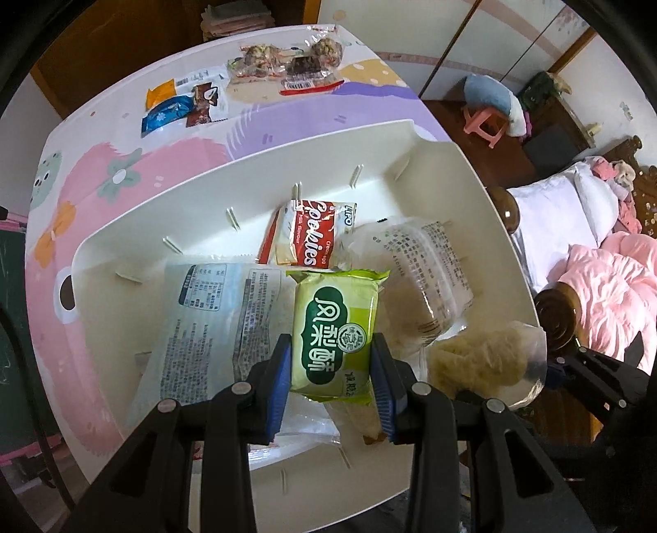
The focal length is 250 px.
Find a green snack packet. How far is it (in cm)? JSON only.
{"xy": [335, 328], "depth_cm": 11.1}
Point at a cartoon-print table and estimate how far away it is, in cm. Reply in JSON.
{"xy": [164, 156], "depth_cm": 22.2}
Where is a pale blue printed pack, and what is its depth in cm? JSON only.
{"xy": [214, 320], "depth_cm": 15.2}
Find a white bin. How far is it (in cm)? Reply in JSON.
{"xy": [472, 180], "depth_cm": 17.2}
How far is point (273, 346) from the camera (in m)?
0.15
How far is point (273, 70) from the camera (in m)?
0.26
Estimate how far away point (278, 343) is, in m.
0.11
